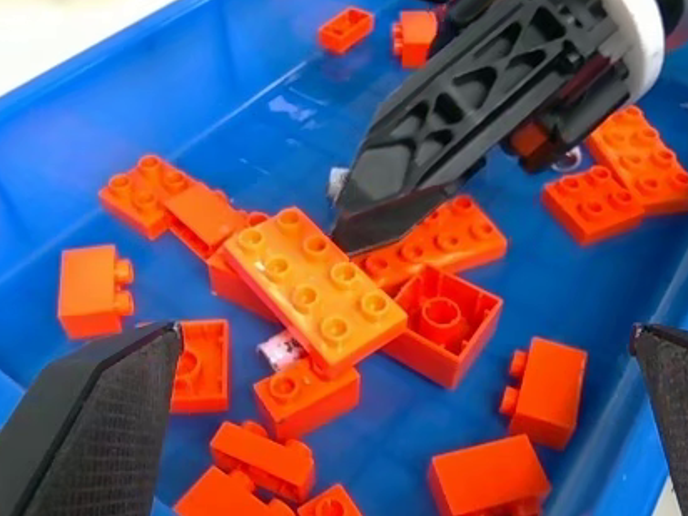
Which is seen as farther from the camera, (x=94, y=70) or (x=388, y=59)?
(x=388, y=59)

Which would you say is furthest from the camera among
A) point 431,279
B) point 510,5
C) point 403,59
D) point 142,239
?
point 403,59

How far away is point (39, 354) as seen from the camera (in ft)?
0.710

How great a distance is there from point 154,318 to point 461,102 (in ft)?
0.410

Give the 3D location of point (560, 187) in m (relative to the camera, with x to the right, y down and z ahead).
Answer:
(0.085, -0.027, 0.258)

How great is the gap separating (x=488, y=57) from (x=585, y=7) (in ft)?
0.095

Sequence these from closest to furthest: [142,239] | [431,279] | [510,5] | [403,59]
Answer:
[510,5] → [431,279] → [142,239] → [403,59]

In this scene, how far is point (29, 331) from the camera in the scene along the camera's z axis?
222mm

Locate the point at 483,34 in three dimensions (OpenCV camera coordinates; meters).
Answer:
(0.038, -0.062, 0.184)

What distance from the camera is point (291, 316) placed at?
0.610 ft

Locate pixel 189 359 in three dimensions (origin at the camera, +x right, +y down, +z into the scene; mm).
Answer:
(-48, 32, 203)

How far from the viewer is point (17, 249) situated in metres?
0.237

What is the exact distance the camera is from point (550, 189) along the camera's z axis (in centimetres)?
26.0

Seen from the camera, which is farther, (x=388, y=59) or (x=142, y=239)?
(x=388, y=59)

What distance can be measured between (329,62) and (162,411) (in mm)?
273

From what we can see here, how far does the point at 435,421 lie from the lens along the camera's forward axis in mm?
198

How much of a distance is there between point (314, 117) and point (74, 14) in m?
0.182

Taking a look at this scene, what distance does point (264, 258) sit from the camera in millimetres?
197

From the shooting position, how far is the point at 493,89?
0.181 m

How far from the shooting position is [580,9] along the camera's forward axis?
0.180 metres

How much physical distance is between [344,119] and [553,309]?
135 mm

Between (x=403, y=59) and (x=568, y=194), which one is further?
(x=403, y=59)

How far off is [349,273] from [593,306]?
9.5 centimetres
